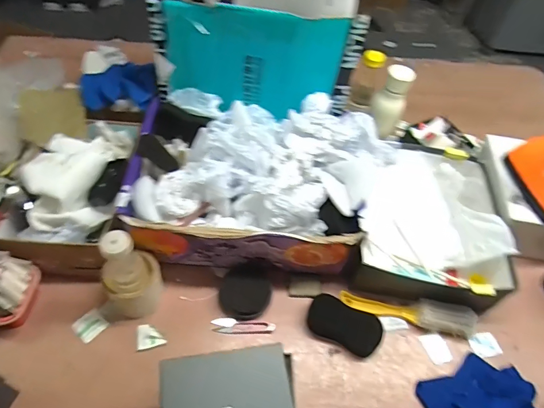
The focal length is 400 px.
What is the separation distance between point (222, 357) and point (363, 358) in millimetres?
277

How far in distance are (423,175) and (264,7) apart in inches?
17.83

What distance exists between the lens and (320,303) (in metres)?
0.687

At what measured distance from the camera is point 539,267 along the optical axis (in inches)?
30.70

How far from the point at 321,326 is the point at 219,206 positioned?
10.63 inches

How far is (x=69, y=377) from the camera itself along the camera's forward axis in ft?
2.015

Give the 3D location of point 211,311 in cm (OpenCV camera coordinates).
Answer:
(-10.6, 18.8, 68.7)

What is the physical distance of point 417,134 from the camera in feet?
3.065

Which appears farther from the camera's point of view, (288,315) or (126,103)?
(126,103)

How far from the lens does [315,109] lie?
714 millimetres

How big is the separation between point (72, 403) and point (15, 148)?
0.464 meters

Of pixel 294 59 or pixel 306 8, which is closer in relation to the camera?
pixel 306 8

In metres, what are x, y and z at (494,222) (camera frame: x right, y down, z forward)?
(0.392, 0.032, 0.721)

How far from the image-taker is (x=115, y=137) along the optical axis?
2.510 feet

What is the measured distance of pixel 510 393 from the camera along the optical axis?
60.3 centimetres

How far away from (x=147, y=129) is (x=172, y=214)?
0.673 feet

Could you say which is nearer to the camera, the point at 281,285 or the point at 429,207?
the point at 281,285

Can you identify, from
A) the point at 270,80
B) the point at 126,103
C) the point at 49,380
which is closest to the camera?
the point at 49,380

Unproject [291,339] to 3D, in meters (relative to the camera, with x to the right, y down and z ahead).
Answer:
(0.032, 0.230, 0.673)

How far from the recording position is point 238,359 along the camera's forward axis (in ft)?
1.671

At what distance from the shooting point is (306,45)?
0.696 m

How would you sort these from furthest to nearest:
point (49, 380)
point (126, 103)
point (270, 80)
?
point (126, 103) → point (270, 80) → point (49, 380)

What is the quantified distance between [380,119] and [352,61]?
15.3 centimetres
